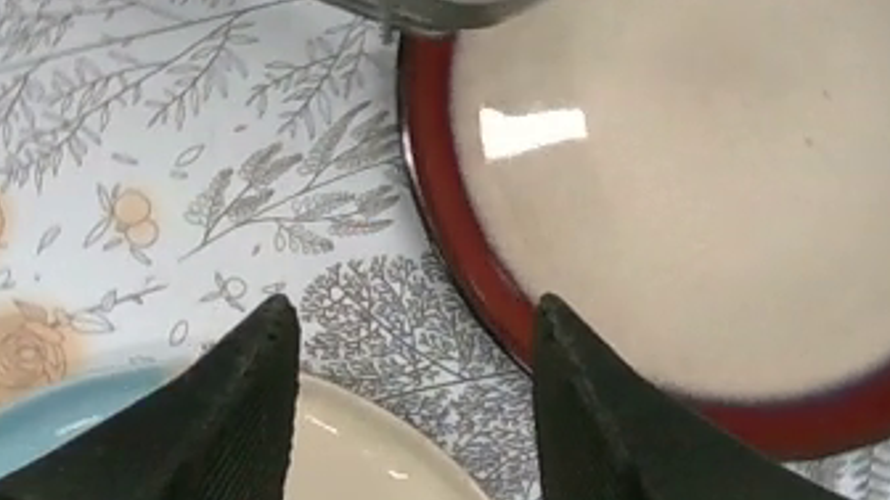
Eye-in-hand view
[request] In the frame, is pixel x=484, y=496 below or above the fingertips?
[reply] below
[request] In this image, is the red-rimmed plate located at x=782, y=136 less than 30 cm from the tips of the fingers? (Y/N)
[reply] Y
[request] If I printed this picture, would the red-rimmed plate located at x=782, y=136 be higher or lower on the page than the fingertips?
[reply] higher
